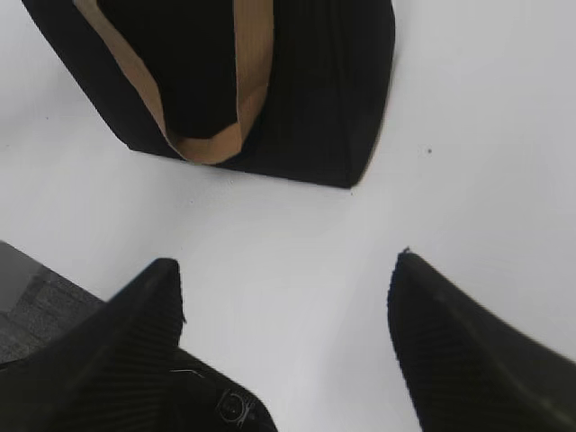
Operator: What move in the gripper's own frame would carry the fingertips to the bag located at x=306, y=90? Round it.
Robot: Roughly 1 inch to the right, 1 inch up and 8 inches forward.
